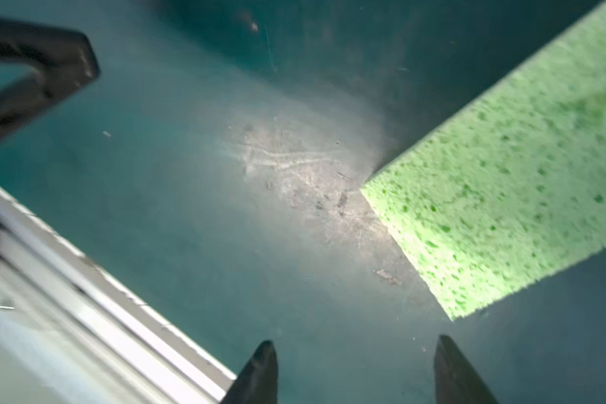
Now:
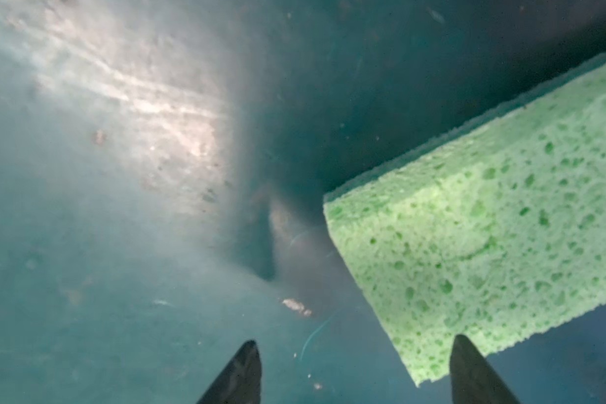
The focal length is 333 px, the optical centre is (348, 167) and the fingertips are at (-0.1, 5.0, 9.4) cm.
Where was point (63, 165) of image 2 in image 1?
[258, 204]
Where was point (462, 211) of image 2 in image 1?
[435, 166]
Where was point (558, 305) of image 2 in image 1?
[554, 246]
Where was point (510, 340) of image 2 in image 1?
[520, 281]
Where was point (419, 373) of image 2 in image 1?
[448, 306]
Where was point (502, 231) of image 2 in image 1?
[472, 180]
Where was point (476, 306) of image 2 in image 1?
[476, 246]
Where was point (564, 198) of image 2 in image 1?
[512, 150]
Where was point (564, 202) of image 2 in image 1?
[515, 153]
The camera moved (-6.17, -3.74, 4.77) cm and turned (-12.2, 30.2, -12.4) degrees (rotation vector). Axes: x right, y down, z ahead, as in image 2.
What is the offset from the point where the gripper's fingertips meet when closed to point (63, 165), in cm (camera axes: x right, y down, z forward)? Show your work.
In image 1: (258, 204)
Lens distortion: small
With the camera's turn undone = (258, 204) rotated by (12.2, -30.2, 12.4) degrees = (11, 79)
Shift in y = 79 - 165 = -86 px
Pixels from centre = 79 - 167 = -88 px
Depth = (focal length * move down - pixels from centre * move ahead) / shift = (333 * (-3.74) - (-88) * 4.77) / (-86) = (-1245.42 - (-419.76)) / (-86) = -825.66 / (-86) = 9.6 cm
Right of the camera = (x - centre x) * depth / focal length = (63 - 348) * 9.6 / 333 = -8.2 cm
Down from the camera = (y - centre y) * depth / focal length = (165 - 167) * 9.6 / 333 = -0.1 cm
From the fingertips = (right, down, depth) - fingertips = (-8.2, -0.1, 9.6) - (-0.1, 5.0, 9.4) = (-8.1, -5.1, 0.2) cm
Between the fingers? no
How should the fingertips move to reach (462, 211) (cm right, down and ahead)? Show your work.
In image 1: (435, 166)
Lens distortion: small
With the camera's turn undone = (435, 166) rotated by (12.2, -30.2, 12.4) degrees = (262, 92)
Shift in x = 262 - 462 = -200 px
Pixels from centre = 262 - 348 = -86 px
Depth = (focal length * move right - pixels from centre * move ahead) / shift = (333 * (-6.17) - (-86) * 4.77) / (-200) = (-2054.61 - (-410.22)) / (-200) = -1644.39 / (-200) = 8.2 cm
Right of the camera = (x - centre x) * depth / focal length = (462 - 348) * 8.2 / 333 = 2.8 cm
Down from the camera = (y - centre y) * depth / focal length = (211 - 167) * 8.2 / 333 = 1.1 cm
From the fingertips = (right, down, depth) - fingertips = (2.8, 1.1, 8.2) - (-0.1, 5.0, 9.4) = (2.9, -3.9, -1.2) cm
Between the fingers? no
